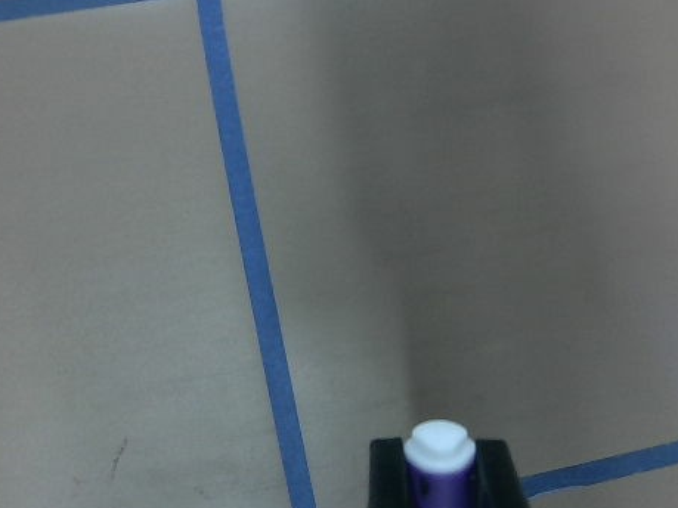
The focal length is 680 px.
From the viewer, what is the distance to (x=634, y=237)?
0.302 m

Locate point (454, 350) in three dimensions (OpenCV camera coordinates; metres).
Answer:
(0.050, 0.042, 0.298)

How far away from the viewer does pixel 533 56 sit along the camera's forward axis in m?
0.300

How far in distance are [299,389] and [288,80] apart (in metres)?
0.132

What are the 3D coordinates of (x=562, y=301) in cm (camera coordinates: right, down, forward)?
(9.9, 2.1, 30.0)

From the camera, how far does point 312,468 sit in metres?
0.295

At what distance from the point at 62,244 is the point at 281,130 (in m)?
0.102

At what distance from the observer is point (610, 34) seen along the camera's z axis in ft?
0.989

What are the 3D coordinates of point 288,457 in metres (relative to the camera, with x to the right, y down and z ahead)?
(-0.021, 0.086, 0.295)

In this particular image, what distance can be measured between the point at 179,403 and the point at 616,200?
21.1cm

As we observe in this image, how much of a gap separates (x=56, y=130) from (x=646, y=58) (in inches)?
10.23

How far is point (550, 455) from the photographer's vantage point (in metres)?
0.300

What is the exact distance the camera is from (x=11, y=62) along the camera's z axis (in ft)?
0.952

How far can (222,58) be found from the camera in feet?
0.964

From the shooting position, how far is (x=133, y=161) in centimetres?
29.2

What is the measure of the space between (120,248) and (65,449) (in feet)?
0.279

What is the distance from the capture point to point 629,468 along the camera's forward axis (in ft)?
0.989

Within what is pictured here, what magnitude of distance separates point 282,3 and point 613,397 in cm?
22.7
